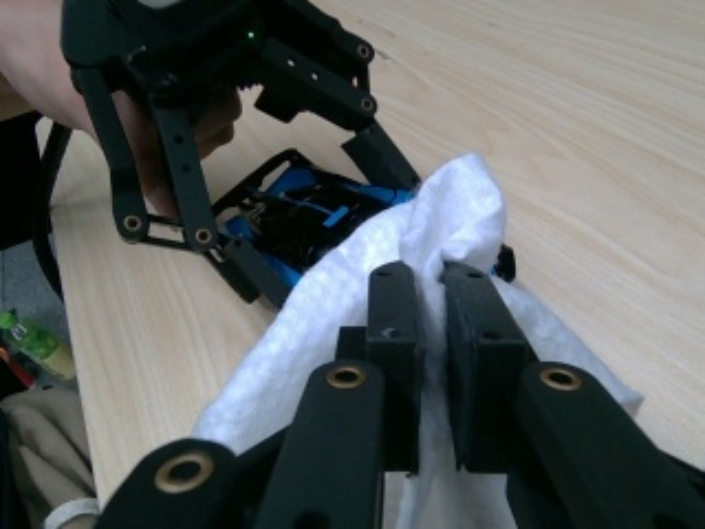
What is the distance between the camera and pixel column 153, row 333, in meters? Approximately 0.232 m.
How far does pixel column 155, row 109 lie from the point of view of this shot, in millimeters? Close to 169 mm.
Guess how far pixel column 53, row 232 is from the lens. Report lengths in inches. About 12.3 in from the camera.
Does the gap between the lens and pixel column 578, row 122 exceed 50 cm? no
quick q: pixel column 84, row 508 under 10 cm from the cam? no
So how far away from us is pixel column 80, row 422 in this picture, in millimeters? Pixel column 80, row 422 sits about 333 mm away.
